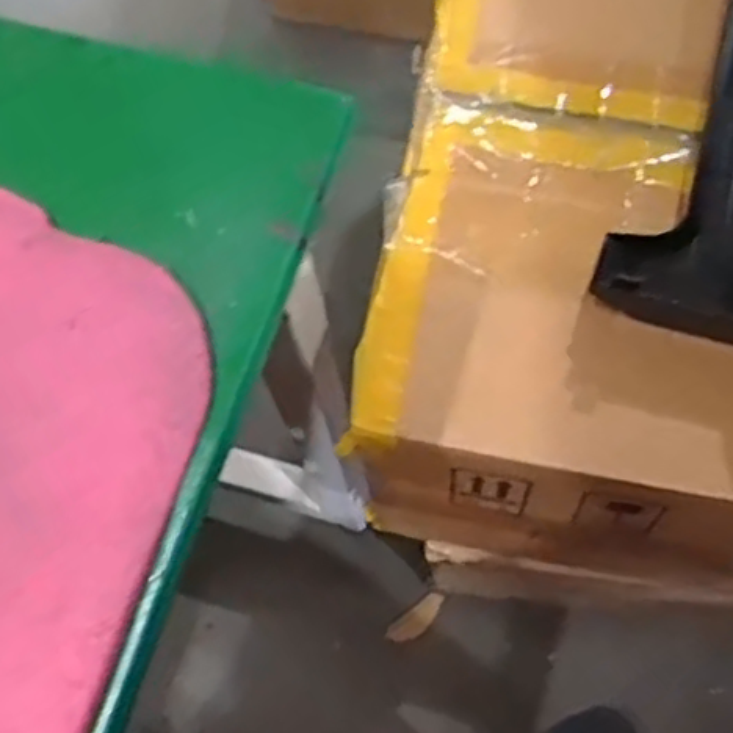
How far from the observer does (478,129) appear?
692 millimetres

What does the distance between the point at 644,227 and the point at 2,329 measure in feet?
1.441

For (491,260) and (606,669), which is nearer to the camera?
(491,260)

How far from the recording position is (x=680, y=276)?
2.167 ft

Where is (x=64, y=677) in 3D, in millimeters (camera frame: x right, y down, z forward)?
(-99, 102, 337)

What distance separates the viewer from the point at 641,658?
1.049m

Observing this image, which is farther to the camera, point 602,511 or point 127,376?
point 602,511

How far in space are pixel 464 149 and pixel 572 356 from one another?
0.546 ft

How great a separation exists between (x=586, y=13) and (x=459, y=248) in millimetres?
243

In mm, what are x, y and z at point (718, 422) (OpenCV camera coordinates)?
(217, 33, 610)

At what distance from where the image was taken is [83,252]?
39.0 centimetres

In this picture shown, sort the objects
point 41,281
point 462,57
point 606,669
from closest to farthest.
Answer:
point 41,281 < point 462,57 < point 606,669

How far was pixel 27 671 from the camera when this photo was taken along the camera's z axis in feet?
1.109

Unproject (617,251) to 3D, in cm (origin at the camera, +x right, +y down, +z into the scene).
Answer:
(16.8, -7.8, 65.7)

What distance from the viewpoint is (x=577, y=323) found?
0.642m

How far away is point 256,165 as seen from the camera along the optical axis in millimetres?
410

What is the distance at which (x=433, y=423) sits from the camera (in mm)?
620

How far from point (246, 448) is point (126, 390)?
704 millimetres

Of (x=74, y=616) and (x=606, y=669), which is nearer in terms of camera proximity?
(x=74, y=616)

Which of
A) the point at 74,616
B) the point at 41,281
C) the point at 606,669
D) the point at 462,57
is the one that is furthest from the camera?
the point at 606,669

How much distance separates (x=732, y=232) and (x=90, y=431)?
19.08 inches

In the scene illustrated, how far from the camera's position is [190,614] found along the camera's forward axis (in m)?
1.135

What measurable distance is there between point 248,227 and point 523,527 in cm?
40.2
